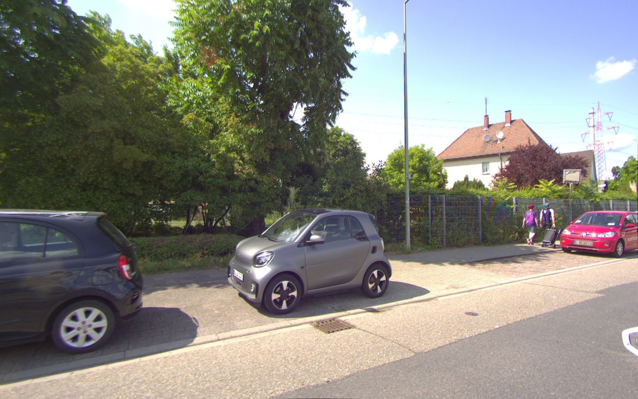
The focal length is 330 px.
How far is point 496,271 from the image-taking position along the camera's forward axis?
320 inches

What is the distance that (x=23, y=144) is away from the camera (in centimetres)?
885

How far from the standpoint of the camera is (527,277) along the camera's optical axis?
300 inches

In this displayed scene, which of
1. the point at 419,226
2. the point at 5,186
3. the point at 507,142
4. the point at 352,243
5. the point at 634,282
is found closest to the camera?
the point at 352,243

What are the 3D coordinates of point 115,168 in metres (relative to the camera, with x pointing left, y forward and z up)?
(5.78, 9.19, 0.91)

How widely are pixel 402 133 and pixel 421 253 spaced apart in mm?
3927

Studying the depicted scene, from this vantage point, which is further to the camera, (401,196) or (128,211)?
(401,196)

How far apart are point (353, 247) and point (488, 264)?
5621 mm

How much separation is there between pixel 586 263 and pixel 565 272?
6.21 ft

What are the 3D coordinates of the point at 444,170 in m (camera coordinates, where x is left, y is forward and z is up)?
(-13.14, 34.90, 3.22)

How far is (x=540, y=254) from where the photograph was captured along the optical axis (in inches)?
433

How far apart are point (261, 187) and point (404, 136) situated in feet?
17.0

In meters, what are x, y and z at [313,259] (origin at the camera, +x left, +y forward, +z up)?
(0.12, 5.19, -0.88)

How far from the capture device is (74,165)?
8.44 metres

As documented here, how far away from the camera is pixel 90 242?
380 cm

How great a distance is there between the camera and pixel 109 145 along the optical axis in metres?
9.07

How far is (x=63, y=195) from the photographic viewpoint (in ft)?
27.0

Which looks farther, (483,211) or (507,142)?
(507,142)

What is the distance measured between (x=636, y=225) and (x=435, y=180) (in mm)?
19537

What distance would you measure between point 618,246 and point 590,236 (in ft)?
3.34

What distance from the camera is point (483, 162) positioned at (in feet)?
124

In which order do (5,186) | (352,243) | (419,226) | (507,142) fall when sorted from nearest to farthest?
(352,243)
(5,186)
(419,226)
(507,142)

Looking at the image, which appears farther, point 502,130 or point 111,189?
point 502,130
